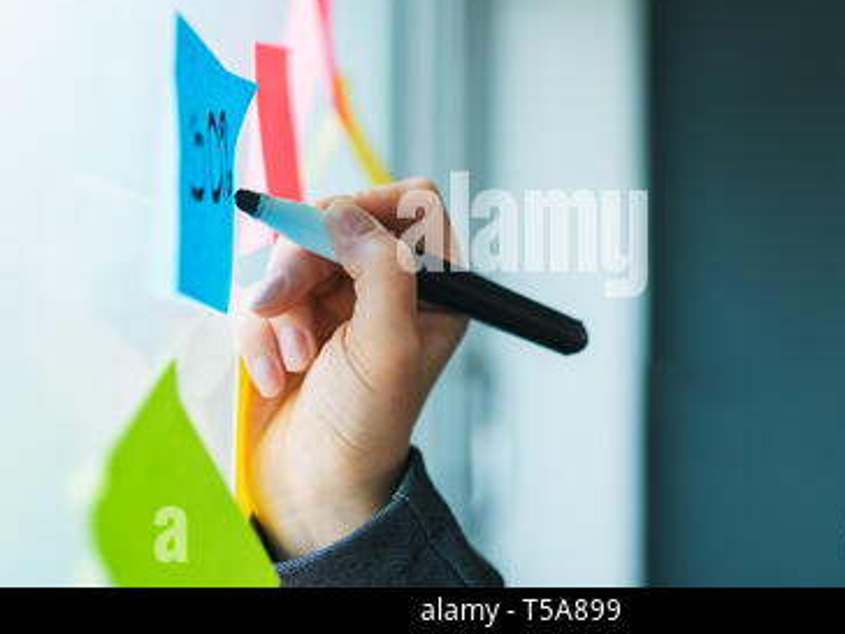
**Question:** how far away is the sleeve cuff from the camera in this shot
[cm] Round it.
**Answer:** 49

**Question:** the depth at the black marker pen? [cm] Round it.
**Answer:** 49

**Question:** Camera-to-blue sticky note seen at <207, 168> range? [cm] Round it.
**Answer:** 40

